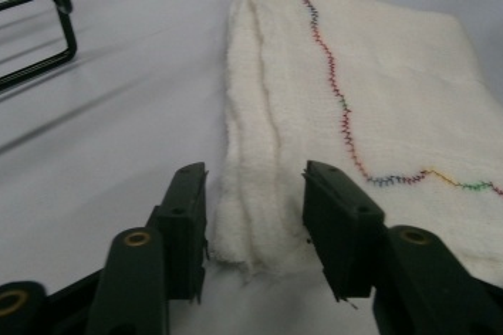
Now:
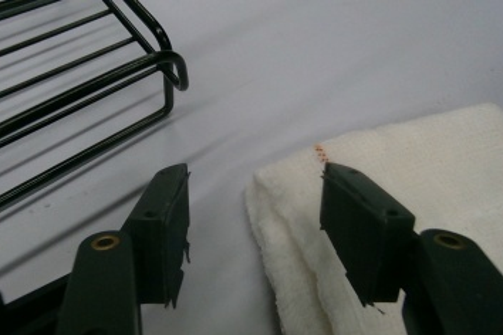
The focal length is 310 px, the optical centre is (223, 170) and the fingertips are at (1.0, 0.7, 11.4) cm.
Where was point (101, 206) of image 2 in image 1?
out of view
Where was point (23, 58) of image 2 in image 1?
out of view
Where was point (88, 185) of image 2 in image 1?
out of view
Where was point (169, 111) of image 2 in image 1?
[73, 54]
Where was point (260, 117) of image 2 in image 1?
[175, 62]
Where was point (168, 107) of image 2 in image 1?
[71, 49]
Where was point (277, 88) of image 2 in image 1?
[195, 36]
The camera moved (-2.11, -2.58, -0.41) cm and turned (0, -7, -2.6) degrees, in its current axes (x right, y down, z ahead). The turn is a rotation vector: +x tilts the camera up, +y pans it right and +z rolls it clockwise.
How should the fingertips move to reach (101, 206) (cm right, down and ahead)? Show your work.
Match in image 1: out of view, so can't triangulate
Depth ≈ 12.5 cm
Right of the camera = (x − centre x) × depth / focal length = (101 − 223) × 12.5 / 310 = -4.9 cm
Down from the camera = (y − centre y) × depth / focal length = (206 − 170) × 12.5 / 310 = 1.5 cm
Offset = (right, down, depth) − fingertips = (-4.9, 1.5, 12.5) − (1.0, 0.7, 11.4) = (-5.9, 0.8, 1.1) cm
If I closed now, would that point be between the fingertips? no
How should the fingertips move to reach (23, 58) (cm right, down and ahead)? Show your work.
Match in image 1: out of view, so can't triangulate
Depth ≈ 15.5 cm
Right of the camera = (x − centre x) × depth / focal length = (23 − 223) × 15.5 / 310 = -10.0 cm
Down from the camera = (y − centre y) × depth / focal length = (58 − 170) × 15.5 / 310 = -5.6 cm
Offset = (right, down, depth) − fingertips = (-10.0, -5.6, 15.5) − (1.0, 0.7, 11.4) = (-11.0, -6.3, 4.1) cm
If I closed now, would that point be between the fingertips? no
